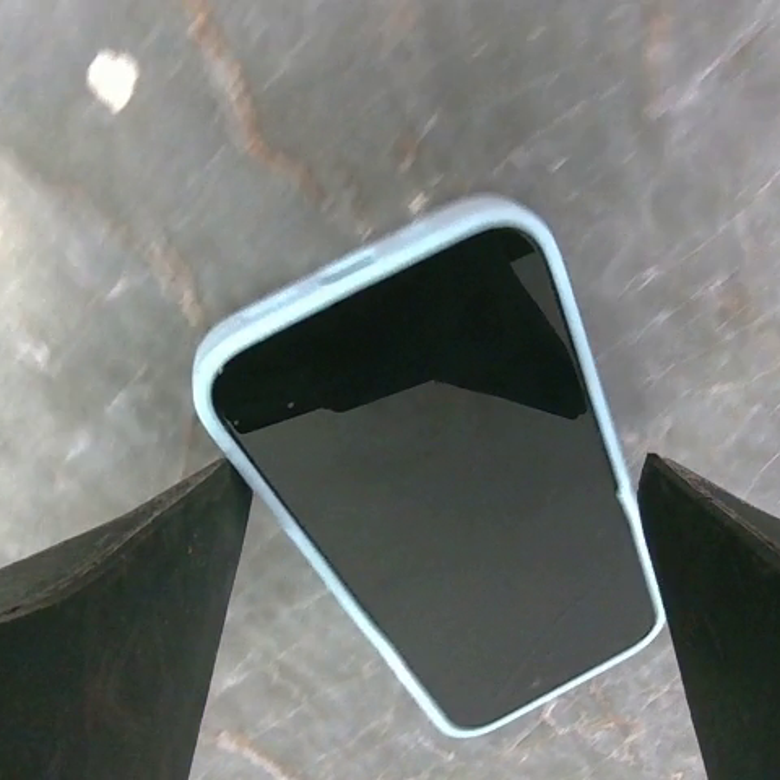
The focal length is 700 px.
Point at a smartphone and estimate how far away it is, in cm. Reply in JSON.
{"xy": [416, 405], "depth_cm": 15.0}
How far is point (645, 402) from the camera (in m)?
0.179
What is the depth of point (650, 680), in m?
0.248
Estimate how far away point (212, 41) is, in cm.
11.1
